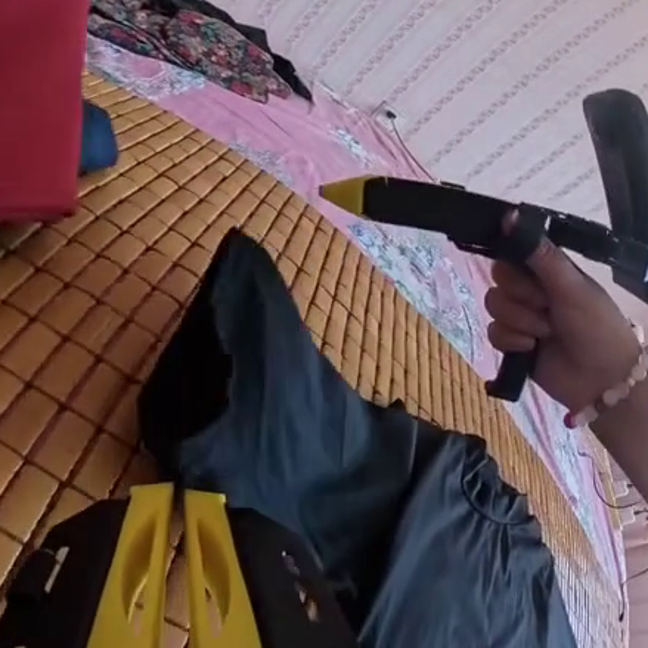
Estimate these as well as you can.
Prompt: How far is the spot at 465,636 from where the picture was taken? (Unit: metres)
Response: roughly 0.295 m

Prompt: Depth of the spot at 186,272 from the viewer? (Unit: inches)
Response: roughly 11.7 in

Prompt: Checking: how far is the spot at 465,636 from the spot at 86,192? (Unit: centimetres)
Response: roughly 48.1 cm

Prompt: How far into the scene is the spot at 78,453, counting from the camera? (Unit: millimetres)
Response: roughly 162 mm

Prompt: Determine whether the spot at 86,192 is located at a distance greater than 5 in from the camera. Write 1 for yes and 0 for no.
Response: 1

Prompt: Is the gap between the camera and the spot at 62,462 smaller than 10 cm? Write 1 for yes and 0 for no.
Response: 0

